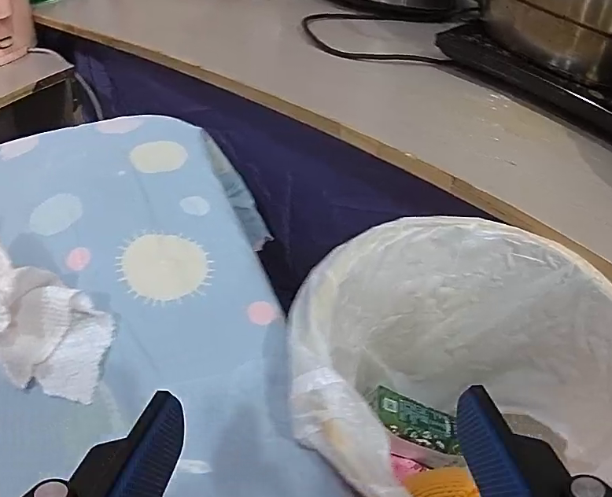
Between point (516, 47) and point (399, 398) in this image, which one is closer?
point (399, 398)

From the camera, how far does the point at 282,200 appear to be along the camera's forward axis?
0.650 m

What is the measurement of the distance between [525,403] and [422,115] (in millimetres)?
288

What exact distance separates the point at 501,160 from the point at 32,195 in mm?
410

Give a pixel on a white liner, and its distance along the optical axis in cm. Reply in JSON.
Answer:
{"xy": [481, 298], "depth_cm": 38.7}

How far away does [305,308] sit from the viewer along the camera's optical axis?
0.279 metres

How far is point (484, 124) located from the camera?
453 mm

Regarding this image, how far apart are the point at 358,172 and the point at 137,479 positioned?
484 mm

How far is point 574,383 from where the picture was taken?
1.134ft

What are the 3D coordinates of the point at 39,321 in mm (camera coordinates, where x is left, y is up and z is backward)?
(165, -44, -266)

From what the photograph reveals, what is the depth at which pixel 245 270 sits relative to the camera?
0.339 metres

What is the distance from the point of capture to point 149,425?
3.75 inches

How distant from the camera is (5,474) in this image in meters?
0.206

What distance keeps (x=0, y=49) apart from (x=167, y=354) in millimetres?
695

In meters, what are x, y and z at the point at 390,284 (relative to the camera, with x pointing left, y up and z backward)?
(-0.065, -0.027, -0.367)

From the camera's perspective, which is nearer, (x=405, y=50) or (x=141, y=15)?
(x=405, y=50)

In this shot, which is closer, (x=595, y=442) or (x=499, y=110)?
(x=595, y=442)

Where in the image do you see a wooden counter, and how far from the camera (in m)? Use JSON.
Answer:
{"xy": [395, 101], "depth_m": 0.468}

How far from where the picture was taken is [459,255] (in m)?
0.365

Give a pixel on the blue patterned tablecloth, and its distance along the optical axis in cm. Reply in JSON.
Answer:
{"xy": [175, 196], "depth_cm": 38.4}
